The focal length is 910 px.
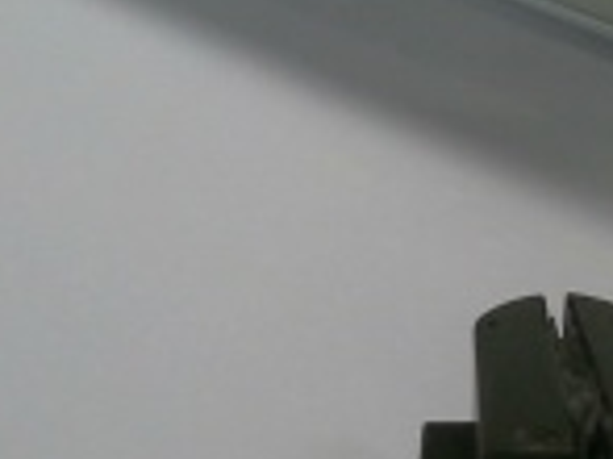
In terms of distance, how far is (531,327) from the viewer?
0.104 m

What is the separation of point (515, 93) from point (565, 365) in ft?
0.369

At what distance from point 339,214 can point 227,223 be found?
2.4 cm

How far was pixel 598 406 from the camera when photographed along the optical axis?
0.274ft

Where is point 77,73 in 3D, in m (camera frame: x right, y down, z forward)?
(-0.053, -0.036, 0.234)

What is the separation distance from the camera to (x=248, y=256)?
0.192 meters

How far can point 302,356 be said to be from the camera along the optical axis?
0.176 metres

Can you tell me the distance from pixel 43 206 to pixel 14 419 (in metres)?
0.050

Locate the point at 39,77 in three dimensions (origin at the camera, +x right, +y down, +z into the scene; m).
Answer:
(-0.061, -0.035, 0.236)

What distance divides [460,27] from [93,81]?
0.087m

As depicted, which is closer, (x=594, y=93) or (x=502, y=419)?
(x=502, y=419)

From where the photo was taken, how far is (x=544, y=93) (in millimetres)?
194

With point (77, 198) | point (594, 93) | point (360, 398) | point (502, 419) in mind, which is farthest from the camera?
point (77, 198)

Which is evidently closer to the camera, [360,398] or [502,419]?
[502,419]

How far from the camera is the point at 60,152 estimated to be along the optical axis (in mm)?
221

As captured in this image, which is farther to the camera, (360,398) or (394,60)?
(394,60)

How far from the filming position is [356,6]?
0.730 feet

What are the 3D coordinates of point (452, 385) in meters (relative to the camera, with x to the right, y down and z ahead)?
(0.027, 0.029, 0.164)

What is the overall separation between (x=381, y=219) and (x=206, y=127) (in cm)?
4.9

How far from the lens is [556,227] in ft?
0.578

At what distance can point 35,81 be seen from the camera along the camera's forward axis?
23.6cm

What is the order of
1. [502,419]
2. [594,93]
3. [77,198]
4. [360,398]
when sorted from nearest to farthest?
[502,419], [360,398], [594,93], [77,198]
